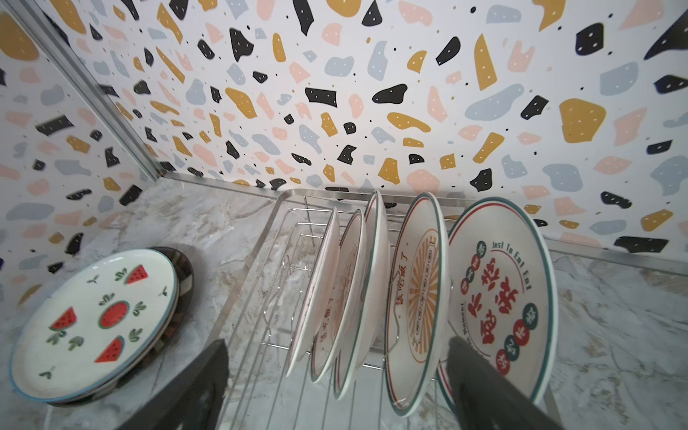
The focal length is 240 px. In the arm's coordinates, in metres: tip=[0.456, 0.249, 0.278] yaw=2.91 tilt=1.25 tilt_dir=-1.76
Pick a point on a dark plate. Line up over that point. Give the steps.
Dark plate: pixel (184, 275)
Spot straight below the gripper: below the image
Gap right in the image ≈ -0.295 m
Gap up in the image ≈ 0.185 m
Image right, in the arm's axes = (cos(yaw), sin(yaw)) = (cos(2.91), sin(2.91)) = (-0.973, 0.230)
Image up, in the arm's axes = (-sin(yaw), cos(yaw)) = (-0.230, -0.973)
Move = gap right × image right + gap up × image up = -0.295 × (-0.973, 0.230) + 0.185 × (-0.230, -0.973) = (0.244, -0.248) m
New position = tip + move = (0.456, 0.249) + (0.244, -0.248) = (0.700, 0.001) m
Distance to move = √(0.244² + (-0.248)²) = 0.348 m
Lined up before moving (within 0.02 m)? 0.348 ≥ 0.02, so no
